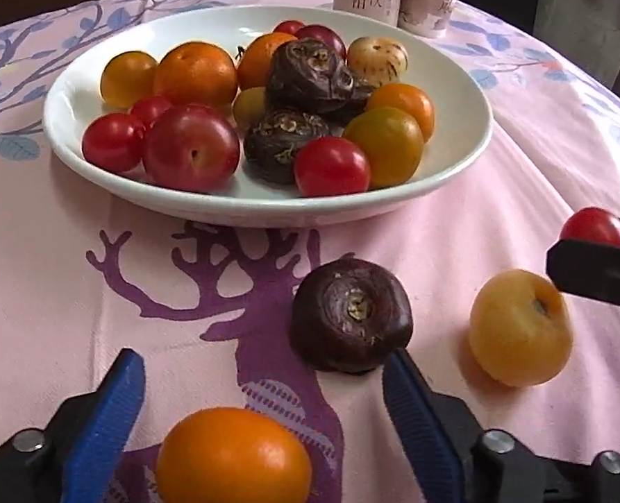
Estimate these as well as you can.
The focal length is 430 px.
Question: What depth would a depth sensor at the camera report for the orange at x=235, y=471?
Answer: 9.1 cm

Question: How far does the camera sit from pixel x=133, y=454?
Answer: 11.5 cm

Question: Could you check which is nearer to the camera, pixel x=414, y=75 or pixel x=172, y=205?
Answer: pixel x=172, y=205

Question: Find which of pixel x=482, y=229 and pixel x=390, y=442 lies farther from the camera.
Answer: pixel x=482, y=229

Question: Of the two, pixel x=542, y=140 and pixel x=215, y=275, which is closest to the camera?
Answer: pixel x=215, y=275

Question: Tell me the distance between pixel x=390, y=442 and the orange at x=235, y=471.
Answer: 5.8 cm

